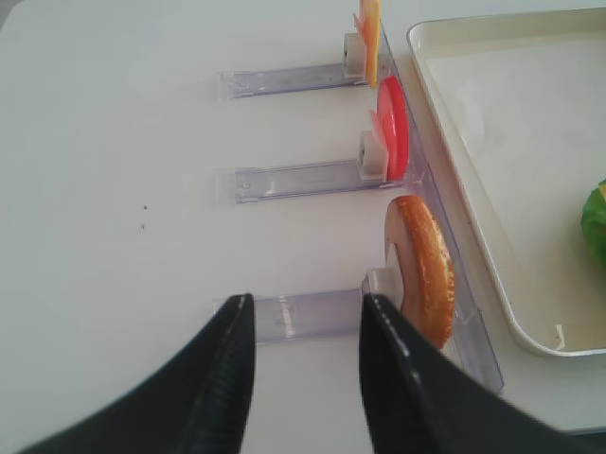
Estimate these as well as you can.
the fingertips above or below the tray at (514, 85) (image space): below
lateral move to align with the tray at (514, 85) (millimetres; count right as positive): 212
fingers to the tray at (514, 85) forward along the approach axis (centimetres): 37
